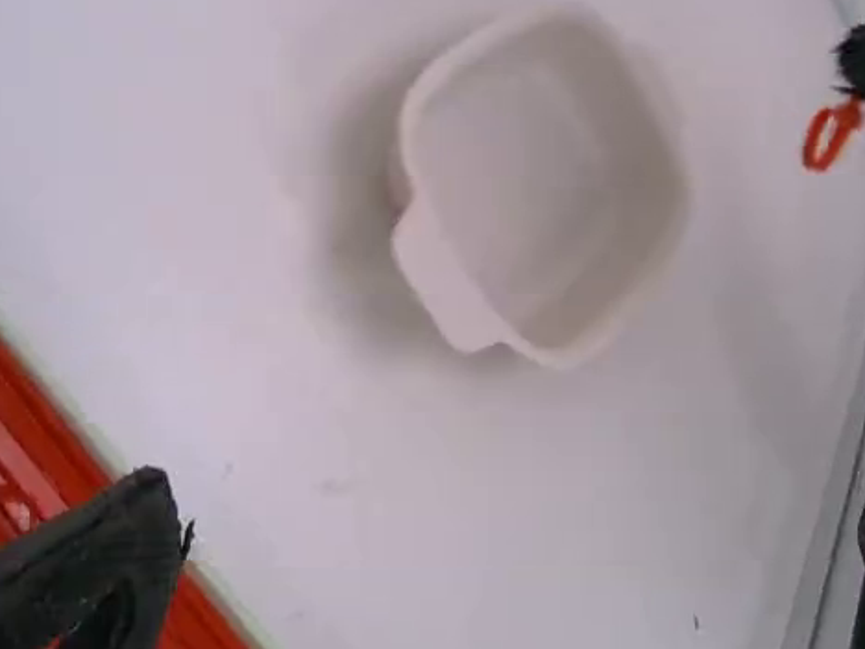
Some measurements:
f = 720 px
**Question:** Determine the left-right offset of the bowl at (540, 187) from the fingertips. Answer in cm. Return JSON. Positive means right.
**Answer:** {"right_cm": 1.1}

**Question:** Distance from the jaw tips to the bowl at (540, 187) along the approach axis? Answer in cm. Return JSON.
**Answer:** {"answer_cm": 28.6}

